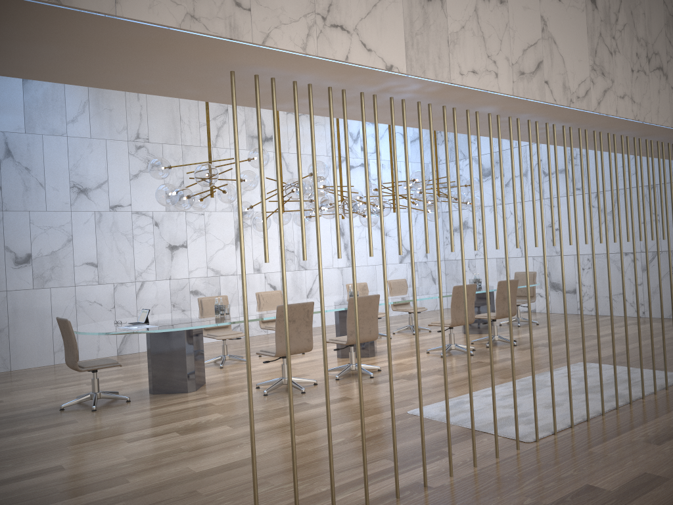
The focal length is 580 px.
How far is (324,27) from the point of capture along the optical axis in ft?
9.83

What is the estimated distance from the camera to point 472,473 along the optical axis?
386cm

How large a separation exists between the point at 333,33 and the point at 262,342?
27.3ft

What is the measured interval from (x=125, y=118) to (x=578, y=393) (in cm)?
853

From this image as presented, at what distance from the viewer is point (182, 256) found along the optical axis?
10846 mm

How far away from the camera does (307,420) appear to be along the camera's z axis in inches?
210

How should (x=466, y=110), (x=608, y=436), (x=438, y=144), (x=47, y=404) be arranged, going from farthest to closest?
(x=438, y=144), (x=47, y=404), (x=608, y=436), (x=466, y=110)

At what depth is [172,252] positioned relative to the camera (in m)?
10.7

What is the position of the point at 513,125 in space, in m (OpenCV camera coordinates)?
(1.49, -1.07, 4.90)

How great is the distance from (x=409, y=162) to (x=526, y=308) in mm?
4507

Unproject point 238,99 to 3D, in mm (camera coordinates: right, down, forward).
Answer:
(-618, -961, 3664)

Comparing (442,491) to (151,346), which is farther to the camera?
(151,346)

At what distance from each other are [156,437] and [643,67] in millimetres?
5345

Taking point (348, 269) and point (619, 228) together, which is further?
point (348, 269)

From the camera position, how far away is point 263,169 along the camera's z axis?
3.05 meters

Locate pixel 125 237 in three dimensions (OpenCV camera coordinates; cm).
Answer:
(-370, -26, 1023)

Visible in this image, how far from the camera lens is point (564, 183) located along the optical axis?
1236 cm

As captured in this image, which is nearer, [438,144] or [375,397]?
[375,397]

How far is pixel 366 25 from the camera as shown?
125 inches

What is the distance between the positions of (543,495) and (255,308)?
5.32m

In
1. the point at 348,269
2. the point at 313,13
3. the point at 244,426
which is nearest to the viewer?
the point at 313,13

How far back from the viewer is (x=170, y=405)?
6.23 meters

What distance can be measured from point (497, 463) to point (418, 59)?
271cm
